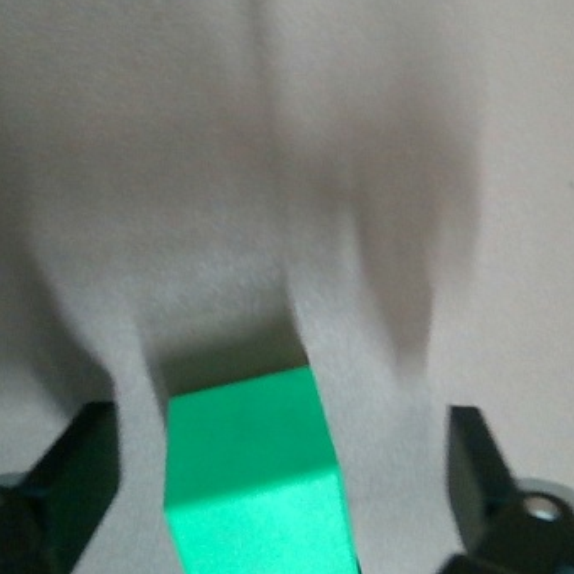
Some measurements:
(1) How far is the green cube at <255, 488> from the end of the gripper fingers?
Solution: About 41 mm from the green cube at <255, 488>.
